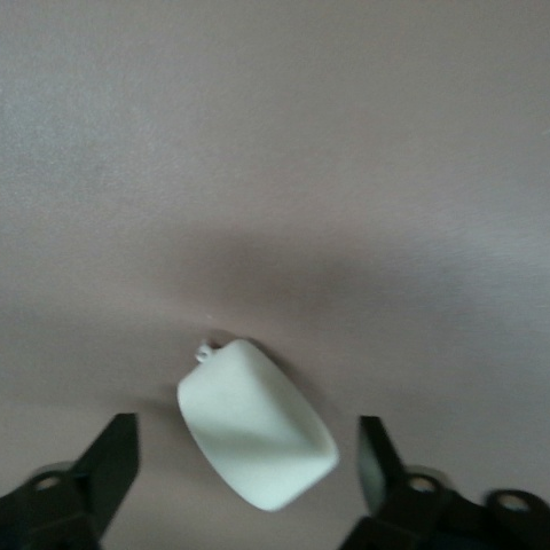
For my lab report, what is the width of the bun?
About 4.2 centimetres
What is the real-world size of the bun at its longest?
About 6.5 centimetres
